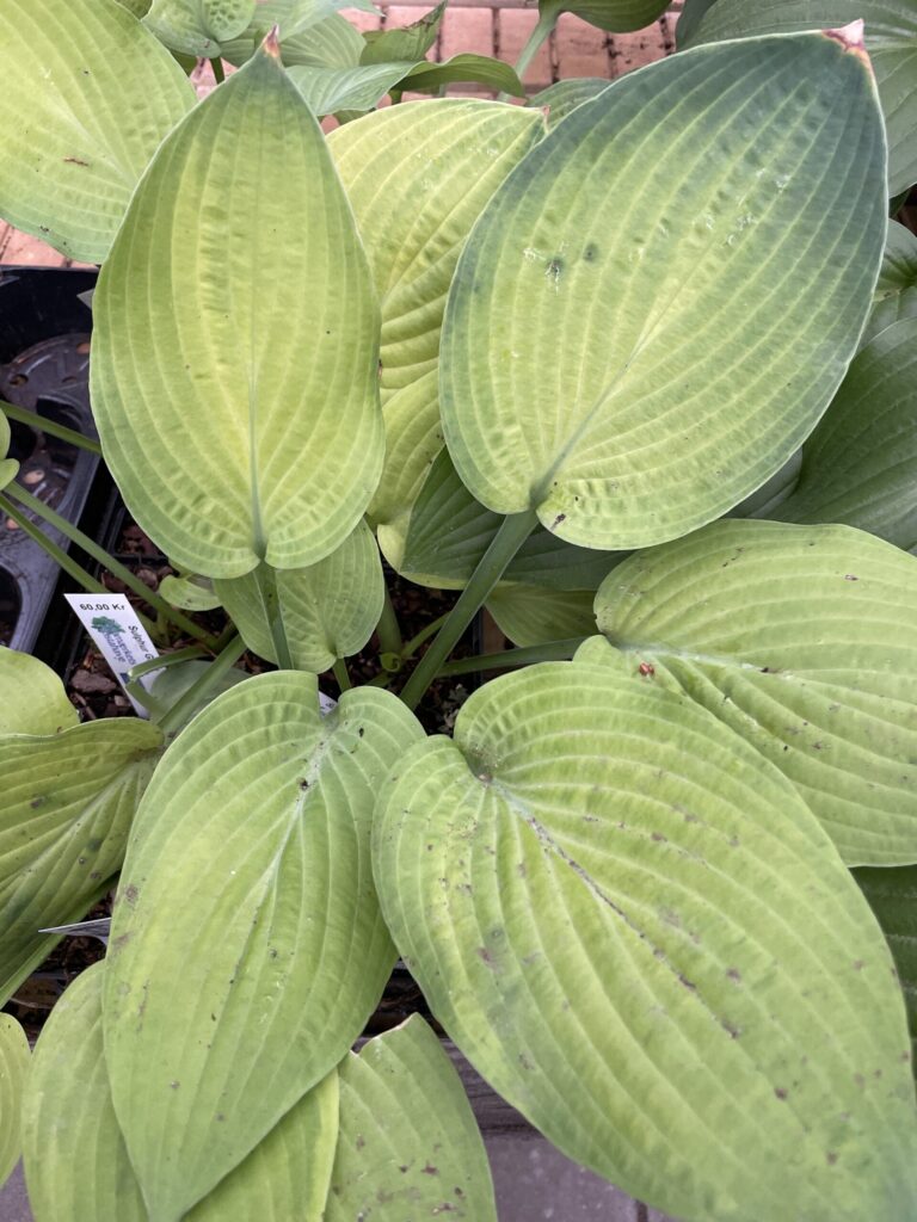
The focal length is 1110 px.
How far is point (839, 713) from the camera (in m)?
0.391
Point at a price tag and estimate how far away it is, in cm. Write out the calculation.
Pixel: (116, 635)
Endpoints: (91, 594), (148, 715)
Size in pixels = √((148 − 91)² + (715 − 594)²) = 134 px
True size ≈ 6.0 cm
Depth = focal length × true size / size in pixels = 1110 × 6.0 / 134 = 49.7 cm
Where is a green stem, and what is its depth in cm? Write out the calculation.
Pixel: (469, 600)
Endpoints: (406, 703), (528, 510)
Size in pixels = √((528 − 406)² + (703 − 510)²) = 228 px
True size ≈ 9.8 cm
Depth = focal length × true size / size in pixels = 1110 × 9.8 / 228 = 47.7 cm
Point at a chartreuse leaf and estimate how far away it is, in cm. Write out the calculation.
Pixel: (239, 341)
Endpoints: (239, 575), (242, 69)
Size in pixels = √((242 − 239)² + (575 − 69)²) = 506 px
True size ≈ 17.2 cm
Depth = focal length × true size / size in pixels = 1110 × 17.2 / 506 = 37.7 cm
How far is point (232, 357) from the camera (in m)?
0.383
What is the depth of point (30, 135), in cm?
44.3
